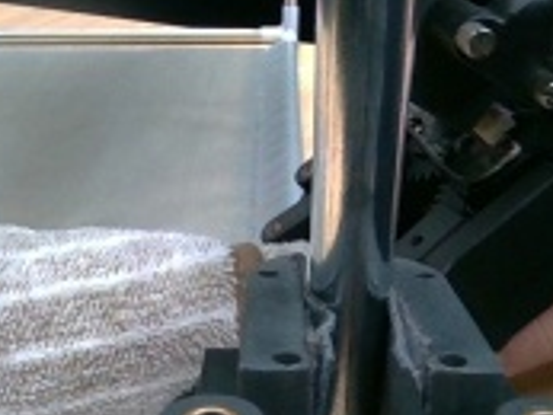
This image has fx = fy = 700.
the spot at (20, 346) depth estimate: 0.16 m
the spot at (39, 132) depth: 0.40 m
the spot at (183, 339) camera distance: 0.16 m
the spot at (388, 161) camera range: 0.08 m
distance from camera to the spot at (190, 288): 0.17 m
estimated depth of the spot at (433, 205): 0.16 m
